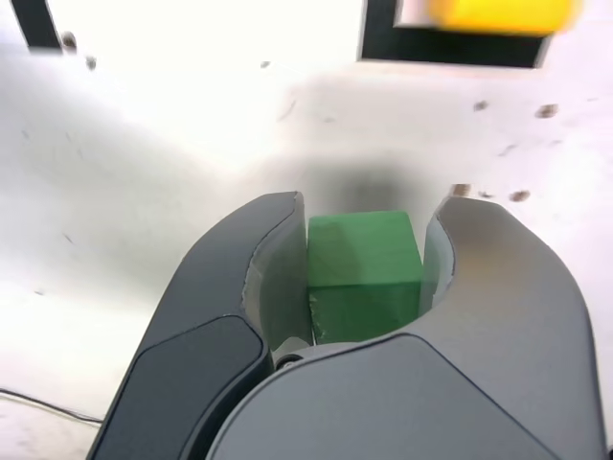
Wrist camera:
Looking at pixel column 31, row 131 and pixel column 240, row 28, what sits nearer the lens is pixel column 240, row 28.
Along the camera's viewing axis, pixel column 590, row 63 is 0.20 m out.
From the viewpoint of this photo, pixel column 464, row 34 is 0.19 m away.
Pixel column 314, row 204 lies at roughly 0.26 m from the camera.
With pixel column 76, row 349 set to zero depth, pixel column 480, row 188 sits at -0.12 m.
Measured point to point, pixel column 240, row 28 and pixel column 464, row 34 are 0.12 m apart.
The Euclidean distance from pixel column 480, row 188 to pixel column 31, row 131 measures 0.29 m.
